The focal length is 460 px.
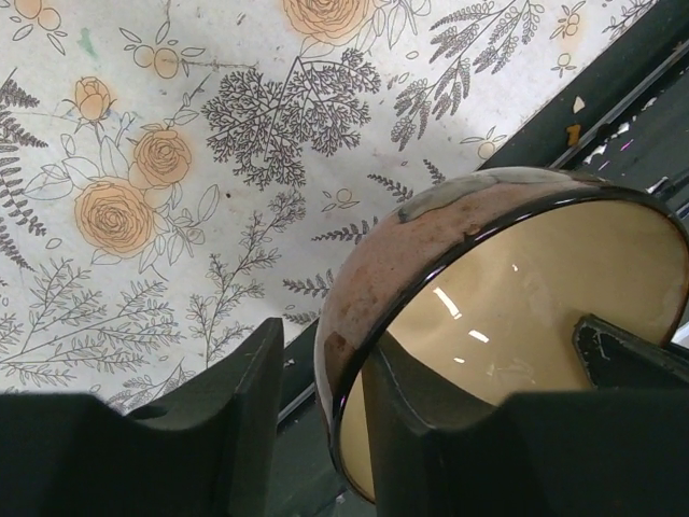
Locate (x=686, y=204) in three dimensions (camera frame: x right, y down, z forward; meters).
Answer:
(0.177, -0.028, 0.244)

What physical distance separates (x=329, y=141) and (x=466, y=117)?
0.218 feet

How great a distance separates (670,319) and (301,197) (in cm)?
16.0

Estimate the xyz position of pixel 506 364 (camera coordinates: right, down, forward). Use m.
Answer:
(0.067, 0.044, 0.193)

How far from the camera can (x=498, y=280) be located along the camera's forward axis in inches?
7.29

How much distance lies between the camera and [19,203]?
0.735 ft

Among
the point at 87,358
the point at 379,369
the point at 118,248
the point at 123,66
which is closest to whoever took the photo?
the point at 379,369

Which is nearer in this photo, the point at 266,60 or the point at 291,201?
the point at 266,60

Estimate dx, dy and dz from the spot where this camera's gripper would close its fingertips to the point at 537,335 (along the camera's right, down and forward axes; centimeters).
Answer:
(8.6, 1.1, 4.3)

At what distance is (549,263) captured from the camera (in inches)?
6.96

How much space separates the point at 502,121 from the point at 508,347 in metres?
0.108

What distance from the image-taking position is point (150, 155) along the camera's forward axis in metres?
0.220

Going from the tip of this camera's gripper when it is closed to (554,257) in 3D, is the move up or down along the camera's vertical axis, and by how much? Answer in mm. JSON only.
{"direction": "up", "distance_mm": 21}

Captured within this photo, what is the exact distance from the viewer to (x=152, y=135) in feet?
0.712

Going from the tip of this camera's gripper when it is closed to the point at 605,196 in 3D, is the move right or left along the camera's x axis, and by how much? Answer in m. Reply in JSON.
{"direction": "right", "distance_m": 0.071}

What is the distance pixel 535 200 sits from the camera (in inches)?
4.38

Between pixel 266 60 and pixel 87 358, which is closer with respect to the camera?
pixel 266 60

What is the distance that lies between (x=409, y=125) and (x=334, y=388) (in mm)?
147

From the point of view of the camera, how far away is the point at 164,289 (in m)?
0.245

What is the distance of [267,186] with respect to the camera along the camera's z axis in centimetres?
22.9

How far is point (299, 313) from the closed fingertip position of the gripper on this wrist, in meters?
0.108

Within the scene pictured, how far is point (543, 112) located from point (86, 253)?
24.0 cm

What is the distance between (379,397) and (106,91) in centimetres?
20.0

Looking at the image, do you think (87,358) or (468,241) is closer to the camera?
(468,241)

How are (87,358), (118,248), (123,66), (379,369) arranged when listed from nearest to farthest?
(379,369) → (123,66) → (118,248) → (87,358)

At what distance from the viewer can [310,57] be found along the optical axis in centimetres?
21.0

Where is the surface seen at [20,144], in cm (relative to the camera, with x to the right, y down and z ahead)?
(-15.4, -5.4, 21.4)
